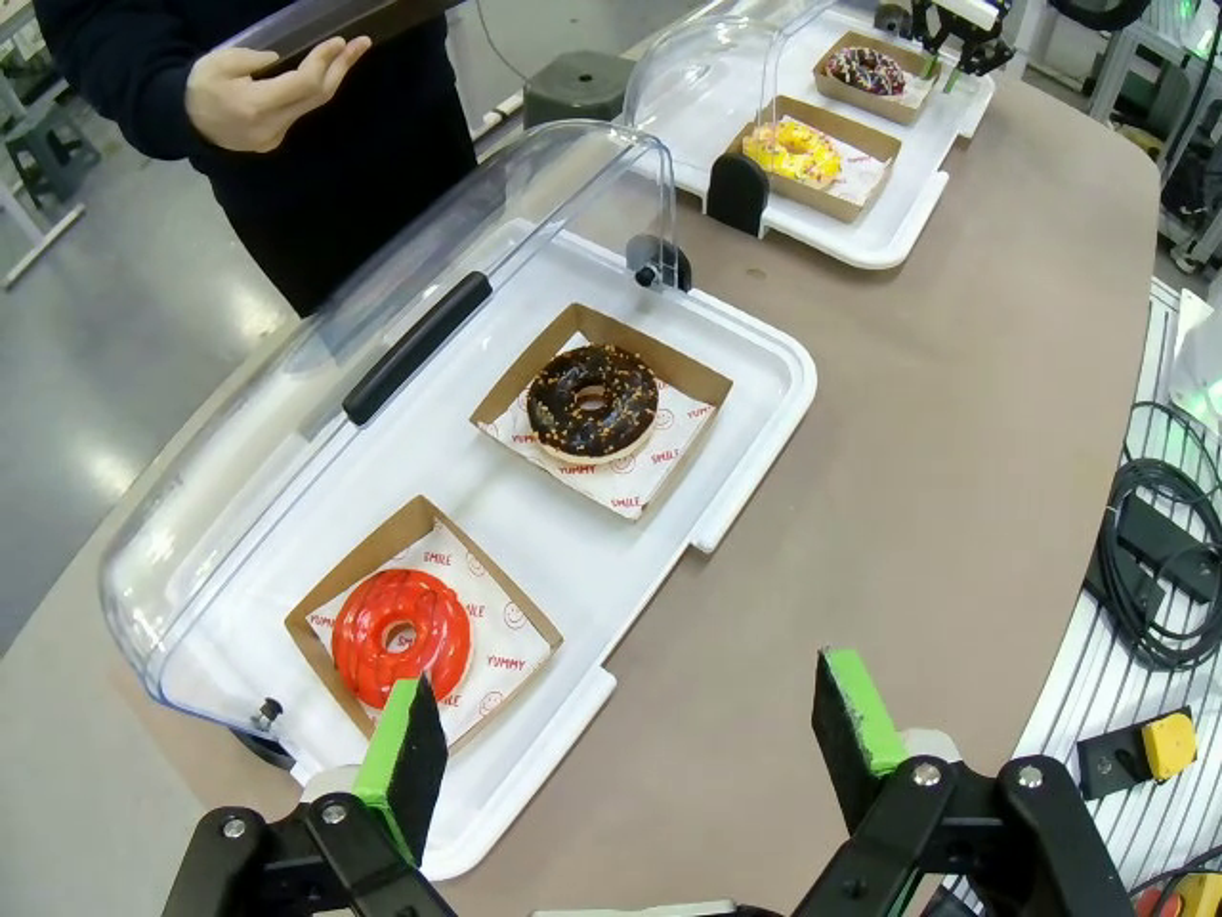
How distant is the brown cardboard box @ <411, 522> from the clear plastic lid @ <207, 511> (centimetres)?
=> Around 16.7cm, point to point.
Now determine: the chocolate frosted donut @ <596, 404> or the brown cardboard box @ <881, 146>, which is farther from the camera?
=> Probably the brown cardboard box.
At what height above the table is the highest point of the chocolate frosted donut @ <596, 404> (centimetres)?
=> Its top is 3.7cm up.
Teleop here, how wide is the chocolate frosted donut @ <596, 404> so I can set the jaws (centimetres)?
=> Approximately 9.1cm.
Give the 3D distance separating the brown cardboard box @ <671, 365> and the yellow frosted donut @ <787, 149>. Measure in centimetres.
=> approx 27.8cm
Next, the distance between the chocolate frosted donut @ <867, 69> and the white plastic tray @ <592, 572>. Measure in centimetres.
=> Close to 63.6cm.
